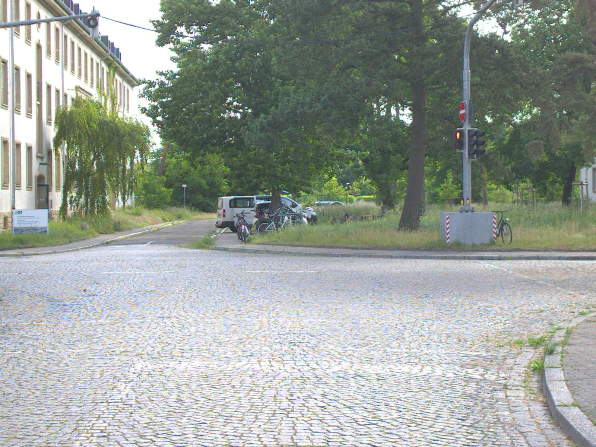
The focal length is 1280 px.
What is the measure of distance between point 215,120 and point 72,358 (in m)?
44.7

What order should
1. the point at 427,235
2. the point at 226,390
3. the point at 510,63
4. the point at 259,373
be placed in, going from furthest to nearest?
1. the point at 427,235
2. the point at 510,63
3. the point at 259,373
4. the point at 226,390

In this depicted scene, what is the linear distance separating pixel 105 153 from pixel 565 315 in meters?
51.6

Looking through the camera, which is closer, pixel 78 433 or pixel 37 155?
pixel 78 433

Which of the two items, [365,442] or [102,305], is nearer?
[365,442]

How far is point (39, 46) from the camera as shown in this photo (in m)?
61.3

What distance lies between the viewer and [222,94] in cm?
5390

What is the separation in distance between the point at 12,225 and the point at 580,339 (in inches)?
1720

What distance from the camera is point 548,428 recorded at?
891 centimetres

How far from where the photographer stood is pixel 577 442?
27.2 ft

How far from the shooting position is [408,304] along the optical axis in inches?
730

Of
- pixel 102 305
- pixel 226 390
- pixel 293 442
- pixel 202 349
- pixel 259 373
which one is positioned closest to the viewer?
pixel 293 442

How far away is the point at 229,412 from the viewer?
360 inches

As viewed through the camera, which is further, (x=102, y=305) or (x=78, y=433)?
(x=102, y=305)

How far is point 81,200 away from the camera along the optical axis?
66.6 m

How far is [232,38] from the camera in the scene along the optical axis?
5847 centimetres

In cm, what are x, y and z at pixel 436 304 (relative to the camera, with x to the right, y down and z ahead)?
(200, 117, 1846)

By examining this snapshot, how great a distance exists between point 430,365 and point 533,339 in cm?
297

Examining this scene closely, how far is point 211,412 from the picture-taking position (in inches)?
360

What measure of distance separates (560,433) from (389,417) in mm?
1224

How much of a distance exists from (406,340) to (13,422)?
6039 mm

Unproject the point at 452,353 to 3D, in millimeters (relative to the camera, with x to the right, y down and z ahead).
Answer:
(1569, 1314, 12985)

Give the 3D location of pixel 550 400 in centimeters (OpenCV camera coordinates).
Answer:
(201, 140, 1017)
